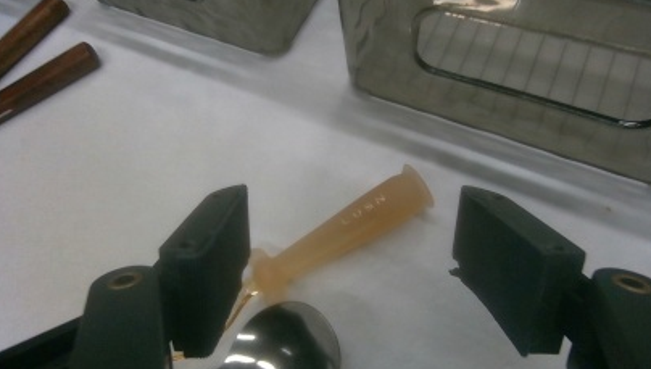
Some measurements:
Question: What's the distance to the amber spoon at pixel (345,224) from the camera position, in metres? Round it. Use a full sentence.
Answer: Looking through the camera, the amber spoon at pixel (345,224) is about 0.14 metres away.

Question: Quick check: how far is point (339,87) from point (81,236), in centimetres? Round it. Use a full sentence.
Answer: The direct distance between point (339,87) and point (81,236) works out to 15 centimetres.

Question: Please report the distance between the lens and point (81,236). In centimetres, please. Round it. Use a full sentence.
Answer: Relative to the camera, point (81,236) sits at a depth of 17 centimetres.

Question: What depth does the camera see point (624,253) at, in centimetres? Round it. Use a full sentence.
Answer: The estimated depth of point (624,253) from the camera is 14 centimetres.

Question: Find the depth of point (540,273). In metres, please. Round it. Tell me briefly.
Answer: The range from the camera to point (540,273) is 0.07 metres.

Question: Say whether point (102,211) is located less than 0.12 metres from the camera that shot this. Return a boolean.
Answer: False

